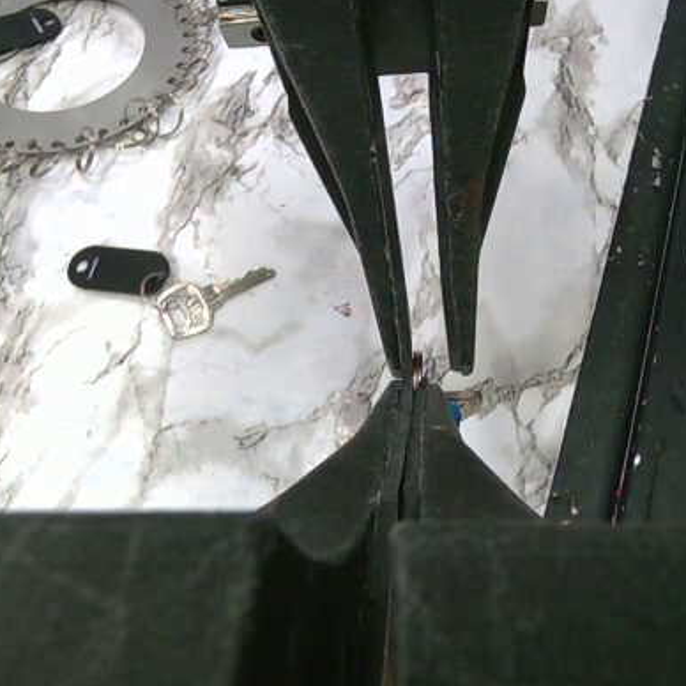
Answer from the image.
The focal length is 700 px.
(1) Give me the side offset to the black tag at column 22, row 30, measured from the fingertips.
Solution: Roughly 22.5 centimetres to the left.
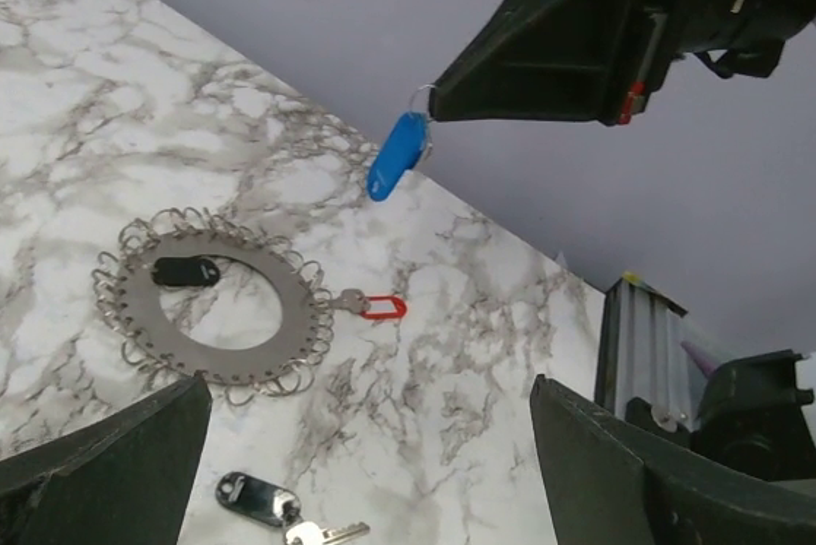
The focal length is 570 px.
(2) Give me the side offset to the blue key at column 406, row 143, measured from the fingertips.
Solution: Roughly 1.3 centimetres to the right.
